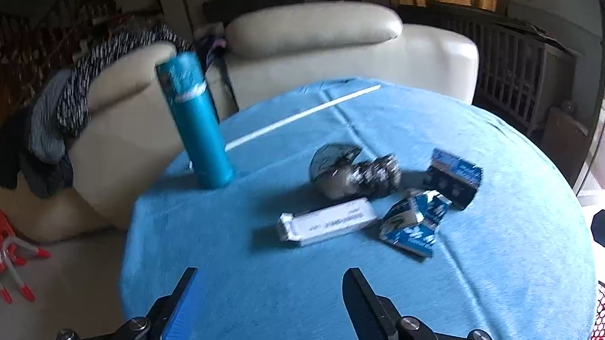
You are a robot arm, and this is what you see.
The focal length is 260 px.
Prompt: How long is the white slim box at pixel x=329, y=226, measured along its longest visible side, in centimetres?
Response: 12.7 cm

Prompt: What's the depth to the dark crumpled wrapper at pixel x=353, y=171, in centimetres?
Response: 31.9 cm

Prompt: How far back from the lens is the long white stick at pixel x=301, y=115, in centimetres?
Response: 57.7 cm

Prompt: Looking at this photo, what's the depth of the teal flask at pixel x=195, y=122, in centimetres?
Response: 35.3 cm

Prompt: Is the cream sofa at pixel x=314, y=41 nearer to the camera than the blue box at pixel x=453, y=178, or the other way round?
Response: The blue box

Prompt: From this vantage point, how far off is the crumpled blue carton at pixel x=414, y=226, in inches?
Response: 11.4 in

